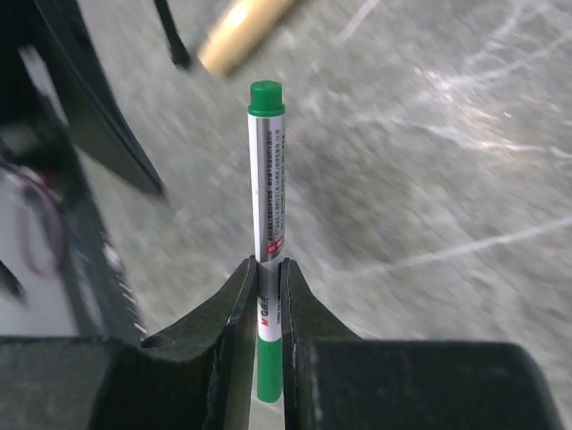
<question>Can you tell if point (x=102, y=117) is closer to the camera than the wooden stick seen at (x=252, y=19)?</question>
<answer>yes</answer>
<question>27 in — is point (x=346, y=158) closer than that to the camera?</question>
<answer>yes</answer>
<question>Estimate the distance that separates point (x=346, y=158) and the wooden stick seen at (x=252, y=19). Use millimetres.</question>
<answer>147 mm</answer>
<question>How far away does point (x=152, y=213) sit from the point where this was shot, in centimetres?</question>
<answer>42.9 cm</answer>
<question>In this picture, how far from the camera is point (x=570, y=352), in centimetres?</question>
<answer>21.2 cm</answer>
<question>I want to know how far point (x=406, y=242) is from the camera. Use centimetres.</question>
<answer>26.8 cm</answer>
